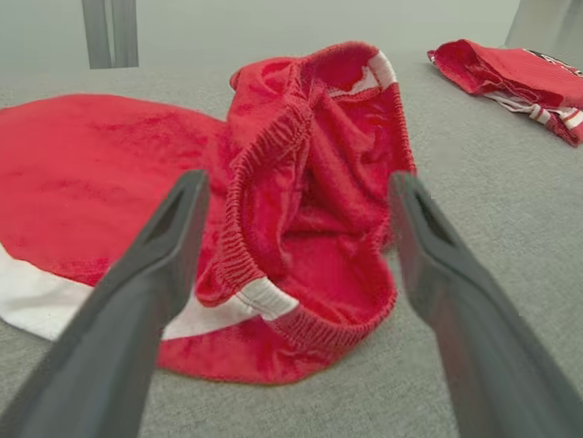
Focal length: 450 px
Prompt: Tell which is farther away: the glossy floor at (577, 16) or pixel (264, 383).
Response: It's the glossy floor at (577, 16).

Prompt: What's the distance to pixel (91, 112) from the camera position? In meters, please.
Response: About 0.291 meters.

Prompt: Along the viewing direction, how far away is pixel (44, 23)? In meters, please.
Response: 0.633 meters, roughly.

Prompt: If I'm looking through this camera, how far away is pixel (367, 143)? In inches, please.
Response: 9.8 inches, roughly.

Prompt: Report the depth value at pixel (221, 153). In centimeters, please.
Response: 24.6 centimeters or so.

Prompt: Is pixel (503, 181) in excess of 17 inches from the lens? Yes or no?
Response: no

